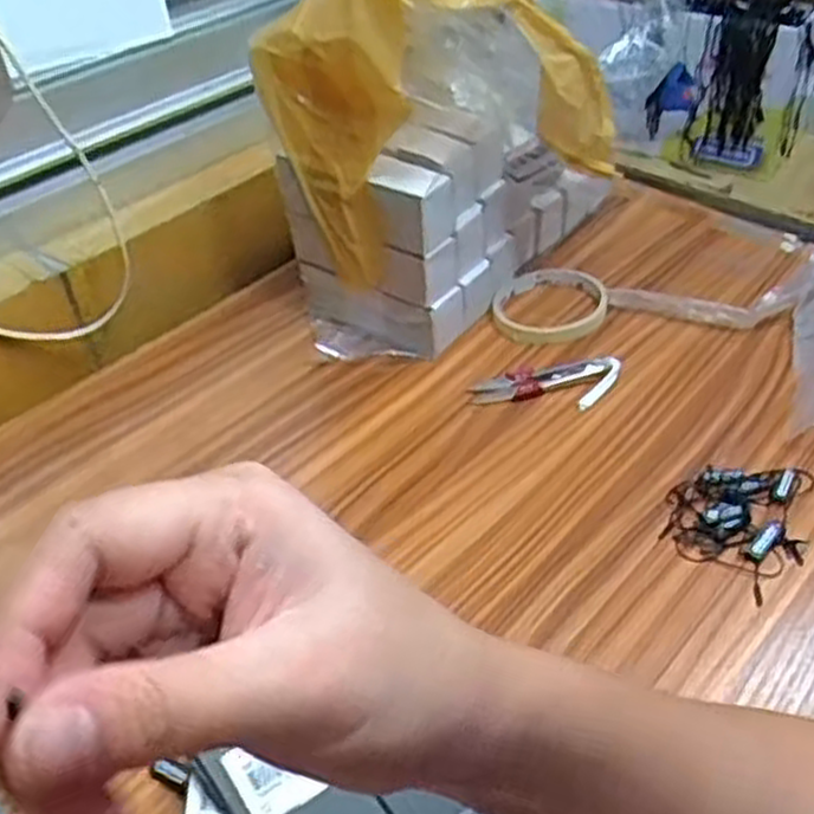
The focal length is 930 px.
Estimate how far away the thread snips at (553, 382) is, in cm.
64.4
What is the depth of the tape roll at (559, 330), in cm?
70.8
